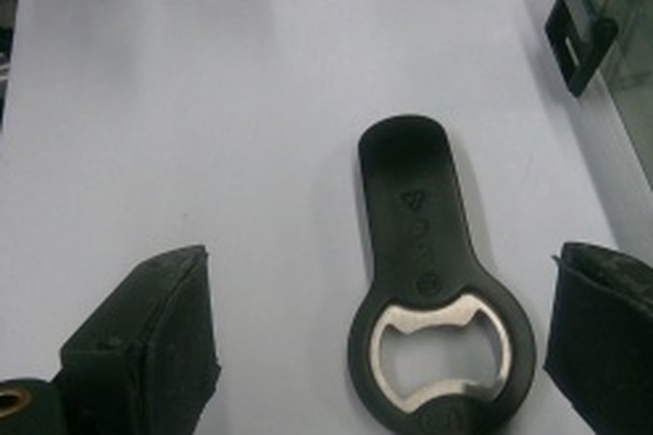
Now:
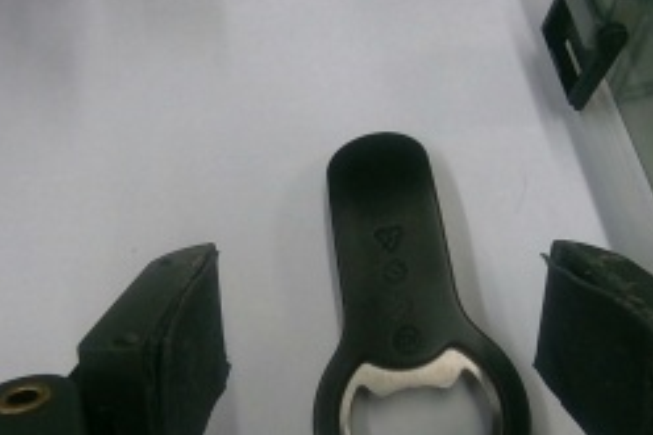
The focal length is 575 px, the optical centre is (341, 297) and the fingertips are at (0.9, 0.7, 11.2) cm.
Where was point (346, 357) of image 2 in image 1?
[376, 299]
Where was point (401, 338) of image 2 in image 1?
[424, 283]
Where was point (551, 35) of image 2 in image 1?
[553, 33]
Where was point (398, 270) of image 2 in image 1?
[420, 226]
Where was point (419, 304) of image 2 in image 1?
[440, 255]
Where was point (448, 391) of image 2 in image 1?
[464, 328]
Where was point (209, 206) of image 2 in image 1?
[252, 178]
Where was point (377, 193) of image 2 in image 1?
[403, 164]
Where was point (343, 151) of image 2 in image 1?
[372, 130]
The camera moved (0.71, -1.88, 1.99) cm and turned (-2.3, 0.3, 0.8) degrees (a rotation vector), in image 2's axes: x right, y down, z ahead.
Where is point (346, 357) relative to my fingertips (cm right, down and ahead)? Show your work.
Match in image 1: (376, 299)
Lens distortion: small
Corrected for the turn = (376, 299) rotated by (2.3, -0.3, -0.8) degrees = (373, 275)
Parallax in y = 275 − 357 = -82 px
Pixels from centre = 275 − 297 = -22 px
Depth = (focal length × move down − pixels from centre × move ahead) / parallax = (575 × (-1.88) − (-22) × 1.99) / (-82) = (-1081 − (-43.78)) / (-82) = -1037.22 / (-82) = 12.6 cm
Right of the camera = (x − centre x) × depth / focal length = (346 − 341) × 12.6 / 575 = 0.1 cm
Down from the camera = (y − centre y) × depth / focal length = (357 − 297) × 12.6 / 575 = 1.3 cm
From the fingertips = (right, down, depth) − fingertips = (0.1, 1.3, 12.6) − (0.9, 0.7, 11.2) = (-0.8, 0.6, 1.4) cm
Between the fingers? maybe
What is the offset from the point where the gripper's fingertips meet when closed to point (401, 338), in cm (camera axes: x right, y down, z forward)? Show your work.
Match in image 1: (424, 283)
Lens distortion: small
Corrected for the turn = (424, 283) rotated by (2.3, -0.3, -0.8) degrees = (421, 259)
Parallax in y = 259 − 338 = -79 px
Pixels from centre = 259 − 297 = -38 px
Depth = (focal length × move down − pixels from centre × move ahead) / parallax = (575 × (-1.88) − (-38) × 1.99) / (-79) = (-1081 − (-75.62)) / (-79) = -1005.38 / (-79) = 12.7 cm
Right of the camera = (x − centre x) × depth / focal length = (401 − 341) × 12.7 / 575 = 1.3 cm
Down from the camera = (y − centre y) × depth / focal length = (338 − 297) × 12.7 / 575 = 0.9 cm
From the fingertips = (right, down, depth) − fingertips = (1.3, 0.9, 12.7) − (0.9, 0.7, 11.2) = (0.4, 0.2, 1.5) cm
Between the fingers? maybe
